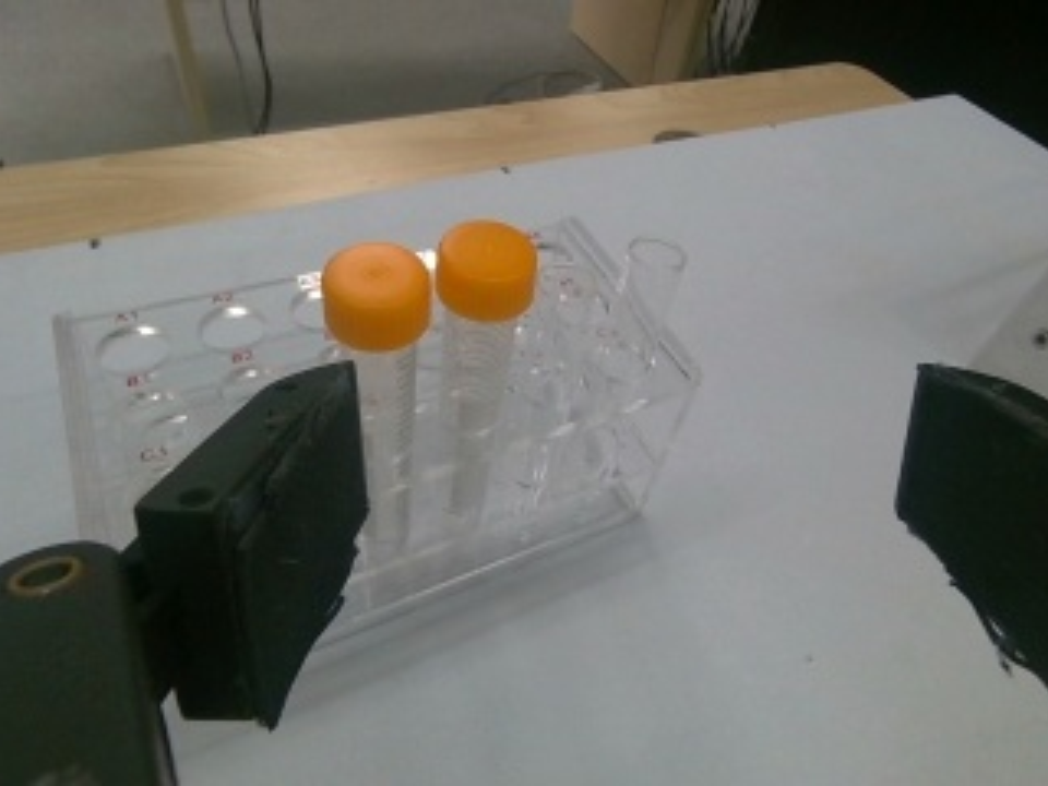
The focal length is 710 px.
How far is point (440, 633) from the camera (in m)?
0.22
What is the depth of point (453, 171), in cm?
41.9
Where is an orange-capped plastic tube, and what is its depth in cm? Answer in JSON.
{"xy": [374, 283], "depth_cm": 13.6}
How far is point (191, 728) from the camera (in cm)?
18.8
